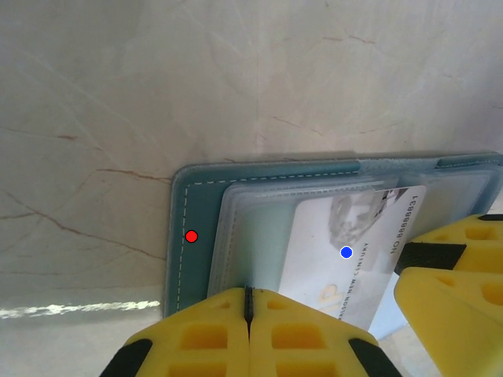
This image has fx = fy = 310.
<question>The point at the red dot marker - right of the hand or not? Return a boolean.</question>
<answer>false</answer>
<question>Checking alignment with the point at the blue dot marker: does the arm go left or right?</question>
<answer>For the point at the blue dot marker, it's right.</answer>
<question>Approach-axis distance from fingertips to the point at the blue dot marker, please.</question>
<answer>Approximately 0.021 m.</answer>
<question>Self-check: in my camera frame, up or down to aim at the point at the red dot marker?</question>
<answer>Up, as the camera sees it.</answer>
